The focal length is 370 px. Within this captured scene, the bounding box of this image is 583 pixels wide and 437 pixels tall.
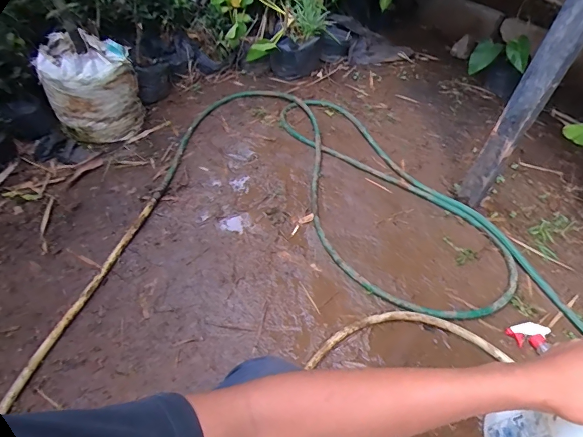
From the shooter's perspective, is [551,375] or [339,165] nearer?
[551,375]

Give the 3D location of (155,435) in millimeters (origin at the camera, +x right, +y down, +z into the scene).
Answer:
(-97, 154, 264)

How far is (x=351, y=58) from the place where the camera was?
197.3 centimetres

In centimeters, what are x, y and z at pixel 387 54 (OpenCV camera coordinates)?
(54.6, -92.9, 211.2)

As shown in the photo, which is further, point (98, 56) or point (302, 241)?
point (98, 56)

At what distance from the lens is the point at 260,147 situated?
1557 mm

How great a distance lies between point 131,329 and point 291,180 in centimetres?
73.1

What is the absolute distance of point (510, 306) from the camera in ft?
3.38

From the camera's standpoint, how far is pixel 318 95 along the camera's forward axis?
1.80m

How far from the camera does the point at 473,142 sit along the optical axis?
59.99 inches

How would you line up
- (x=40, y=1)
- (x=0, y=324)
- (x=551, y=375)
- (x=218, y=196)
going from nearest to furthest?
(x=551, y=375)
(x=0, y=324)
(x=218, y=196)
(x=40, y=1)

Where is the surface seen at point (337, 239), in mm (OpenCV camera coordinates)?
(148, 69, 1202)

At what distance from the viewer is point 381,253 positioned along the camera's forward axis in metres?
1.17

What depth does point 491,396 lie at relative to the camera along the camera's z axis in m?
0.34

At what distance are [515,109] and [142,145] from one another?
1.33m

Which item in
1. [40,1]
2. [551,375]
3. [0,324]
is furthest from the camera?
[40,1]

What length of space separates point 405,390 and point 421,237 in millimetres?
937

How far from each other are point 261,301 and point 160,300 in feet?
0.94

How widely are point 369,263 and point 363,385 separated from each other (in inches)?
32.35

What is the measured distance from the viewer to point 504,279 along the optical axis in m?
1.08

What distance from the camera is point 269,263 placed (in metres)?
1.14

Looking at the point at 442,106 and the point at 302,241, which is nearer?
the point at 302,241

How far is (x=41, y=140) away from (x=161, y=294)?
0.86 metres
